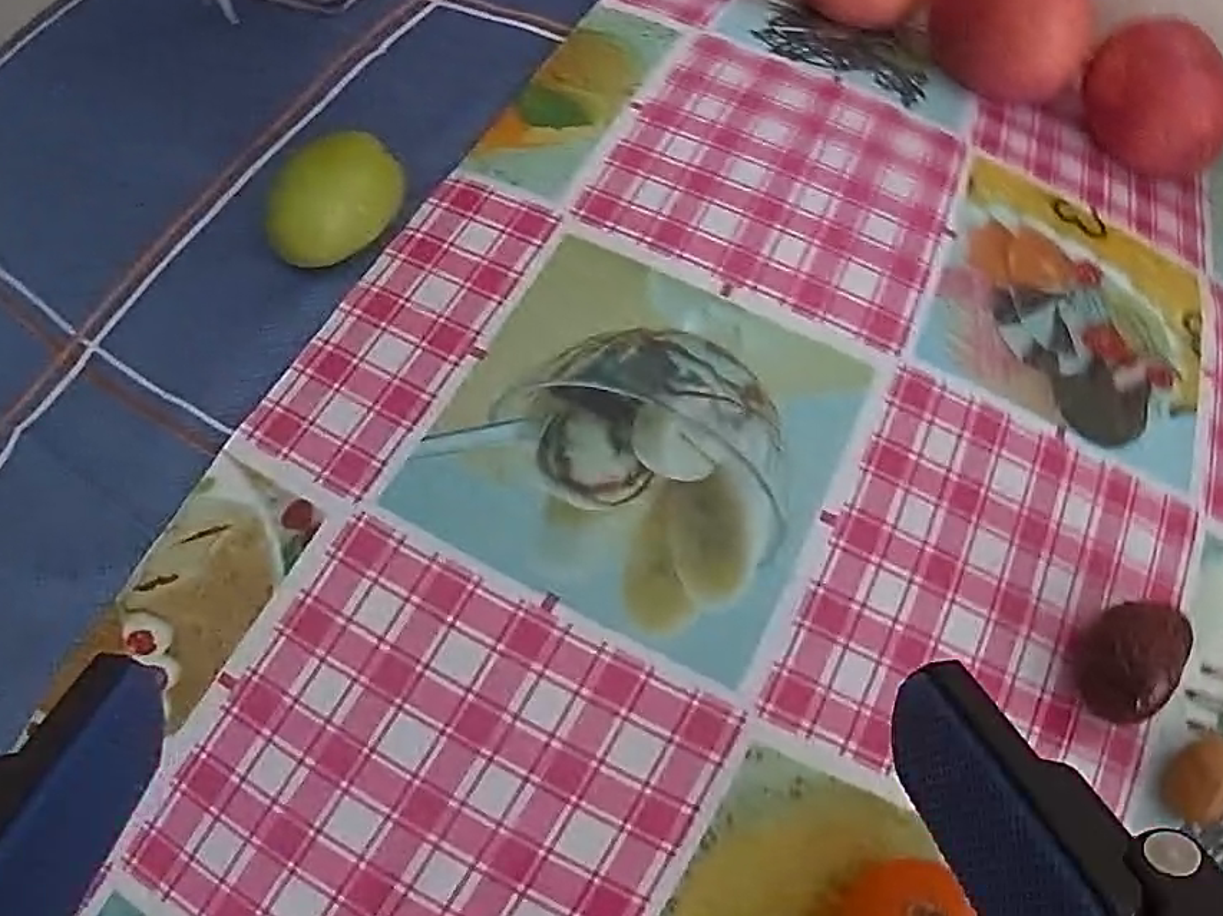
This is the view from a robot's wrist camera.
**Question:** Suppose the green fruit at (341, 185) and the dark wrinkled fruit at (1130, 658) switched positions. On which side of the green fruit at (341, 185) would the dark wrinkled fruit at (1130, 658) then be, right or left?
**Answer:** Left.

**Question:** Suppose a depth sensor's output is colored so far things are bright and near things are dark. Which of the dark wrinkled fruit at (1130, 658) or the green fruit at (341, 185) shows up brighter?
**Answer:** The green fruit.

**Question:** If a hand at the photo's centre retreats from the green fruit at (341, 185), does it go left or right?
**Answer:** Right.

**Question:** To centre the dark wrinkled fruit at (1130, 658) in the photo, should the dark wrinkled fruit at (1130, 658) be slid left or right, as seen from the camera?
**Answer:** Left.

